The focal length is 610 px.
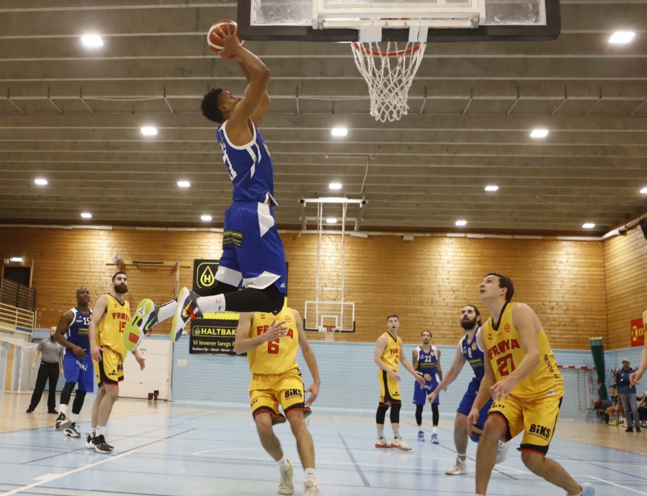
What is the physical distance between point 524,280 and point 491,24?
61.5ft

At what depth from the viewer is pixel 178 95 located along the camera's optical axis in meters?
14.2

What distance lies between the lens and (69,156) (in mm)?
18492

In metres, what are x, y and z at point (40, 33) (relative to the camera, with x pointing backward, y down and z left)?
(-12.06, -4.23, 5.57)

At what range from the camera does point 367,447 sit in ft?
29.7

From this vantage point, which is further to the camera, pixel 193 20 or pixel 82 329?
pixel 193 20

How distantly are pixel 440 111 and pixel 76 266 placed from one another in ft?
53.8

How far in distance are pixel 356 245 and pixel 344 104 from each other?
9.78 m

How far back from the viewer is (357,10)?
6133 mm

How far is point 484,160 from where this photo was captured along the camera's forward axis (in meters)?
17.2

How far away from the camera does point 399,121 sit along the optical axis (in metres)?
15.3

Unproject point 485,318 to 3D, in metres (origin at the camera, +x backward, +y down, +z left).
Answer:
(-22.36, 2.62, -6.01)

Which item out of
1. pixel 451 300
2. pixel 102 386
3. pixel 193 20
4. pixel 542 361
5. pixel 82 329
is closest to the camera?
pixel 542 361

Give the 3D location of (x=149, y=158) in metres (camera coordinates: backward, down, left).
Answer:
(-18.33, -2.69, 5.22)

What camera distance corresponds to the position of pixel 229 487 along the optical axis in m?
4.99

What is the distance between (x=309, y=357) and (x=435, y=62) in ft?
29.3

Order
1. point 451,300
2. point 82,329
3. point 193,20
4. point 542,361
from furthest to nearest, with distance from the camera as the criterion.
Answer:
point 451,300
point 193,20
point 82,329
point 542,361

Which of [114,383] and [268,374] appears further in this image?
[114,383]

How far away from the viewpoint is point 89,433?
689cm

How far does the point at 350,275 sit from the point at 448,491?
59.9 ft

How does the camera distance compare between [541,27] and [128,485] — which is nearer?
[128,485]

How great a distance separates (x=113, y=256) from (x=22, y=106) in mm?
9399

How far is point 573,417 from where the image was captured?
22465 mm
